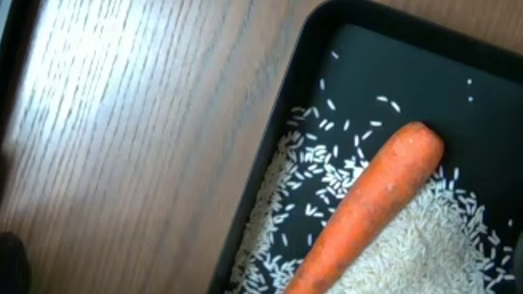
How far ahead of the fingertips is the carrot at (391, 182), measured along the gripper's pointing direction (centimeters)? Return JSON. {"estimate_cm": 15.6}
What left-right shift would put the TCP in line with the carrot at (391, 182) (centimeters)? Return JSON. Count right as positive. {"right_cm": 6.4}
